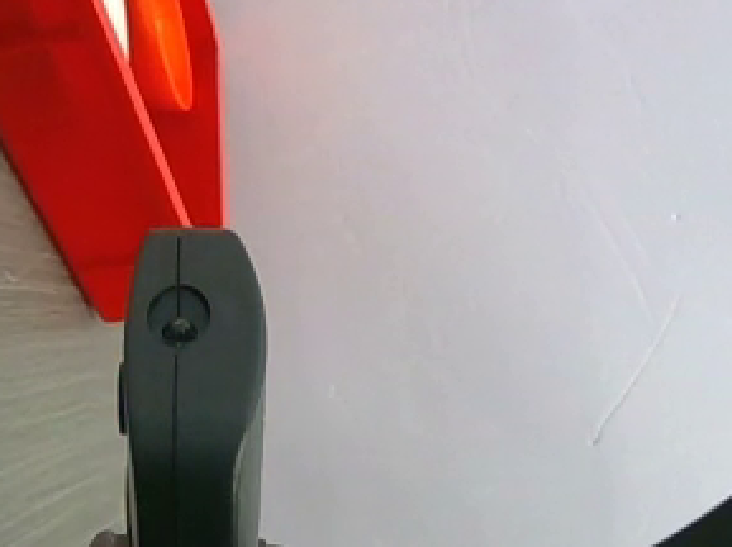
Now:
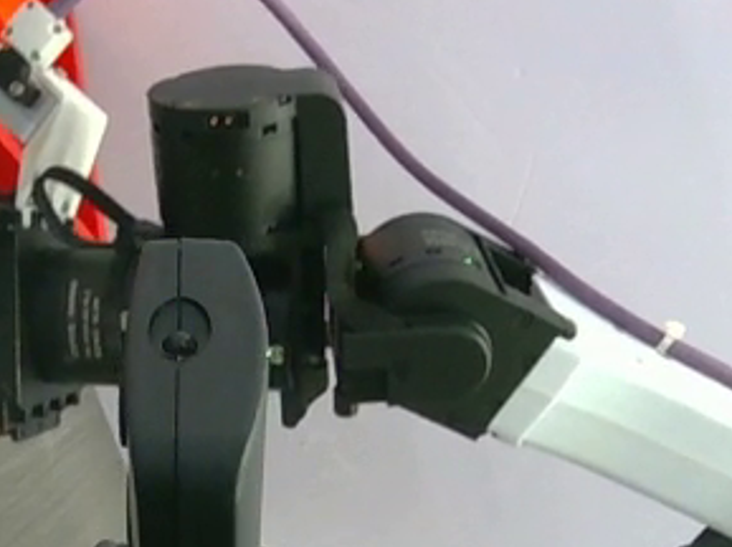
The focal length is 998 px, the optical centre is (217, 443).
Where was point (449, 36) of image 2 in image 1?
[609, 167]
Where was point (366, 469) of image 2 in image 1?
out of view
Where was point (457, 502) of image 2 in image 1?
out of view
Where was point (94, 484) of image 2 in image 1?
out of view
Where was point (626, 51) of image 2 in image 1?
out of view
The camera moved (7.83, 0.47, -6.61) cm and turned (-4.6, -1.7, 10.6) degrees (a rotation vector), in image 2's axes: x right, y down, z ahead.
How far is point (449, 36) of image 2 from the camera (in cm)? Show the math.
In image 1: (609, 167)
Lens distortion: small
With the camera's turn undone = (609, 167) rotated by (4.6, 1.7, -10.6) degrees = (588, 1)
Parallax in x = 588 − 449 = 139 px
Pixels from centre = 588 − 217 = 371 px
Depth = (focal length × move right − pixels from centre × move ahead) ÷ parallax = (998 × 7.83 − 371 × (-6.61)) ÷ 139 = (7814.34 − (-2452.31)) ÷ 139 = 10266.65 ÷ 139 = 73.9 cm
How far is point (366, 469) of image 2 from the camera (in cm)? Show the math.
In image 1: out of view, so can't triangulate
Depth by eye ≈ 82.9 cm
